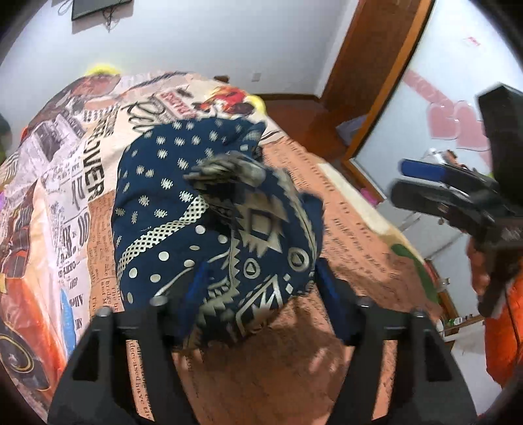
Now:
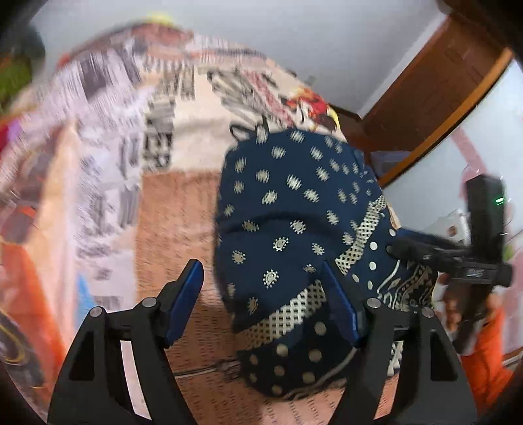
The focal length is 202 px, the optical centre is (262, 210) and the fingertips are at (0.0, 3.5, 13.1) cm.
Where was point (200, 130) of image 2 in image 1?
[118, 156]
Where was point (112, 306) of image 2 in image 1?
[79, 303]
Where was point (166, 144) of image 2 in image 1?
[99, 175]
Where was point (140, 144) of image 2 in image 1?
[83, 181]
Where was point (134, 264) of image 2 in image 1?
[88, 267]
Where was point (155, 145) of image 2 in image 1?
[92, 179]
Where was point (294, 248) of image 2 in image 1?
[141, 217]
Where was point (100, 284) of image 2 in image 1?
[72, 290]
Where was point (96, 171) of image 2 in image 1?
[61, 210]
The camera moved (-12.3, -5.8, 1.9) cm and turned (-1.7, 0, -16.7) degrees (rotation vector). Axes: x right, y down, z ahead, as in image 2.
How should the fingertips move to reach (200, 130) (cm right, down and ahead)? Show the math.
In image 1: (118, 156)
Lens distortion: too large to triangulate
Depth by eye ≈ 25.7 cm
Right of the camera ≈ -8.7 cm
Down from the camera ≈ -11.2 cm
Offset = (right, down, depth) − fingertips = (-8.7, -11.2, 25.7) − (0.0, 3.5, 13.1) = (-8.7, -14.7, 12.6) cm
Would closing now pinch that exact spot? no
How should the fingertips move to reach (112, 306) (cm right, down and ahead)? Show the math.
In image 1: (79, 303)
Lens distortion: too large to triangulate
Depth by eye ≈ 15.0 cm
Right of the camera ≈ -15.8 cm
Down from the camera ≈ 10.1 cm
Offset = (right, down, depth) − fingertips = (-15.8, 10.1, 15.0) − (0.0, 3.5, 13.1) = (-15.8, 6.6, 1.9) cm
Would closing now pinch that exact spot? no
